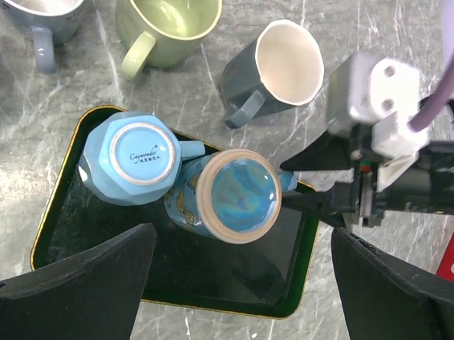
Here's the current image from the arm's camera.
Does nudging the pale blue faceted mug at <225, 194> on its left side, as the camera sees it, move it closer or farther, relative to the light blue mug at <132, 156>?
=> farther
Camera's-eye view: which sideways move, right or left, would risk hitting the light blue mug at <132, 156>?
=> left
